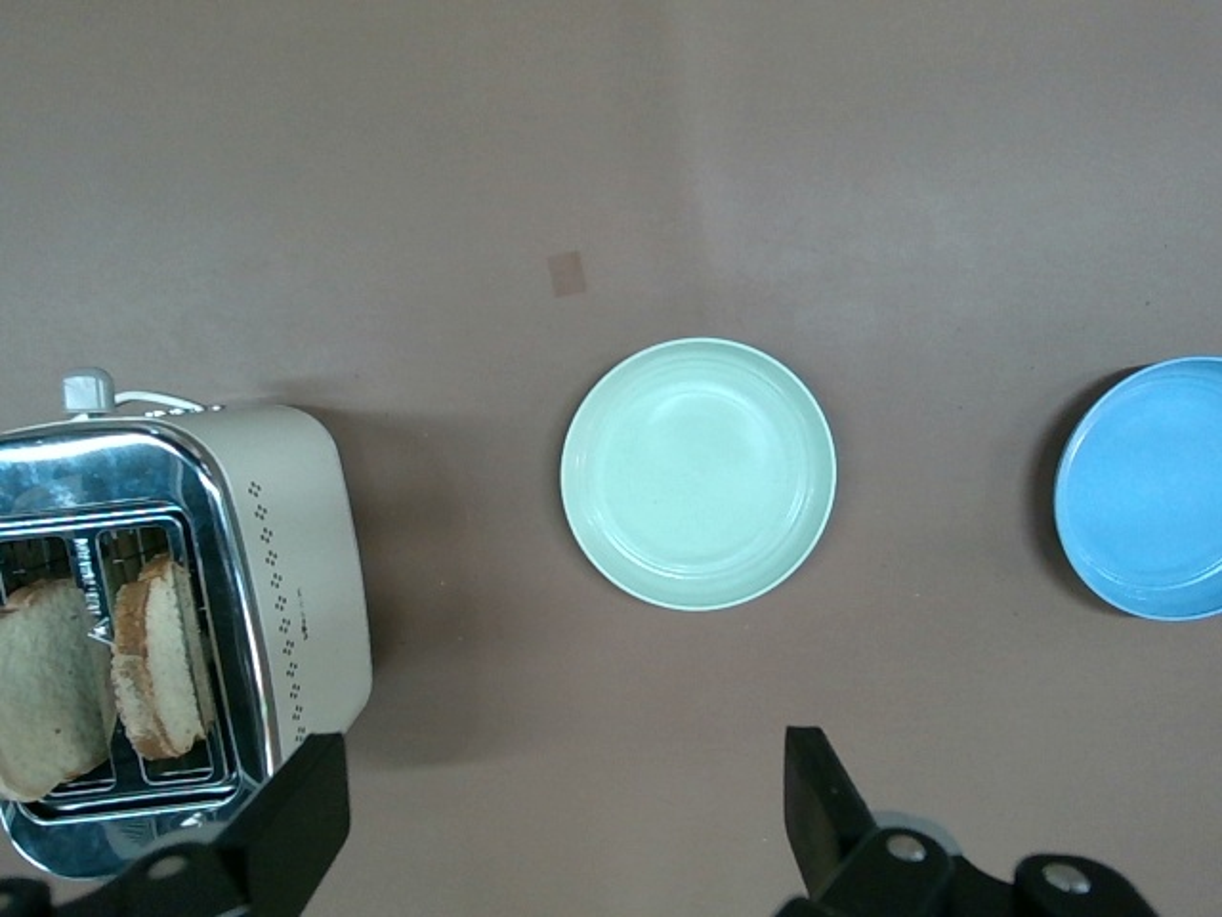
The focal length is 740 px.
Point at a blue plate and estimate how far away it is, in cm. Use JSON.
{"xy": [1138, 476], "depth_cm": 55.7}
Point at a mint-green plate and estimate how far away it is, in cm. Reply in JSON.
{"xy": [697, 463], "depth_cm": 55.0}
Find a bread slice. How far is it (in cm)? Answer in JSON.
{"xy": [58, 705], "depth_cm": 38.2}
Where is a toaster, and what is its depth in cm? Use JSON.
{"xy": [235, 491], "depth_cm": 38.9}
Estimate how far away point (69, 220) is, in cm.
52.7
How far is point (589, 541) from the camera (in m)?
0.545
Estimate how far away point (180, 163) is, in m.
0.523
